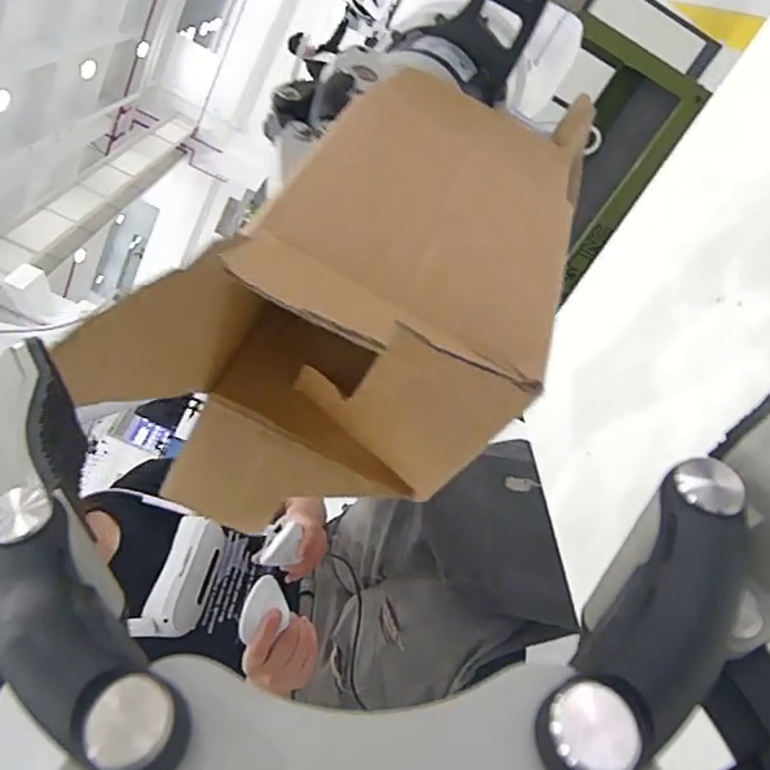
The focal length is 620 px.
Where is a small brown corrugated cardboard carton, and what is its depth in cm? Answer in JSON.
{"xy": [365, 338], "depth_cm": 15.5}
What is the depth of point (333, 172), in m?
0.170
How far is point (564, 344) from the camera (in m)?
0.659
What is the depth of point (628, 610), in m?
0.067
